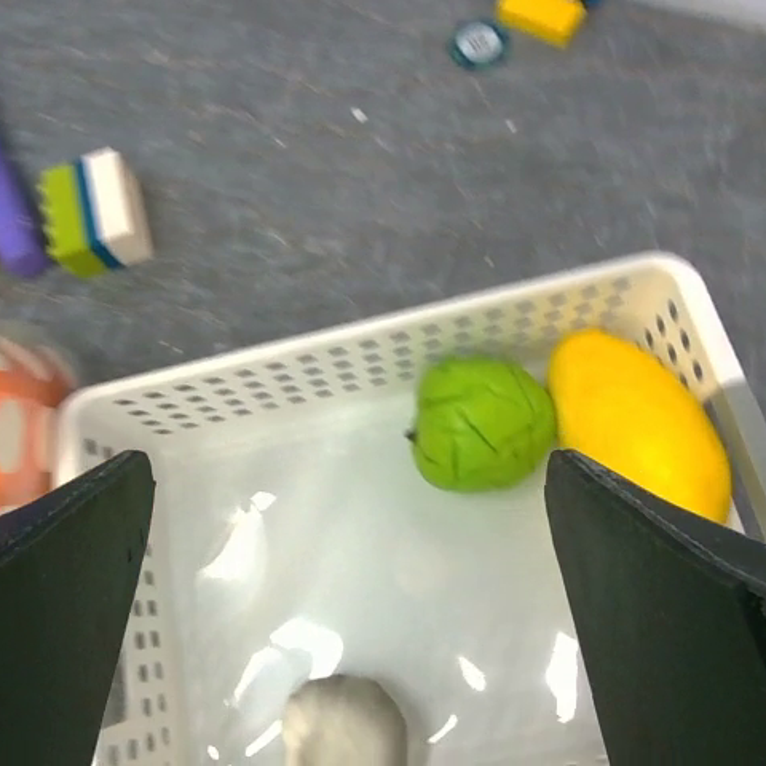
Q: If the right half of the photo were blacked out, could you still see the part of the white perforated basket at (233, 418)?
A: yes
Q: With pixel x increasing to the right, is the image centre's x minus the white perforated basket at (233, 418)'s x-coordinate negative or positive?
A: positive
